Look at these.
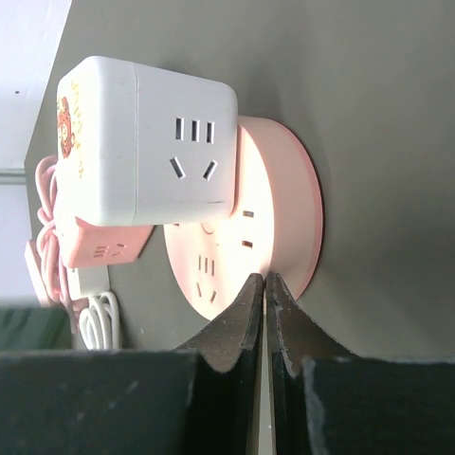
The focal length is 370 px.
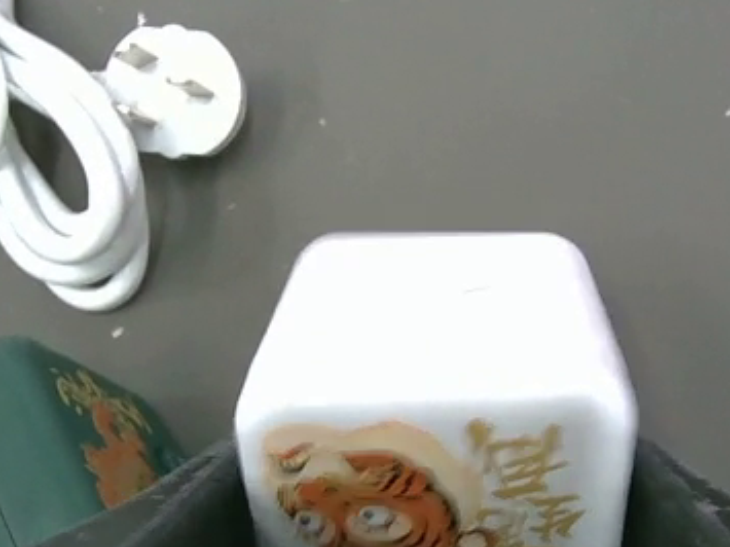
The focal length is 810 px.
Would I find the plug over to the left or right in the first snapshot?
Left
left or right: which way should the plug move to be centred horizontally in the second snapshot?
Right
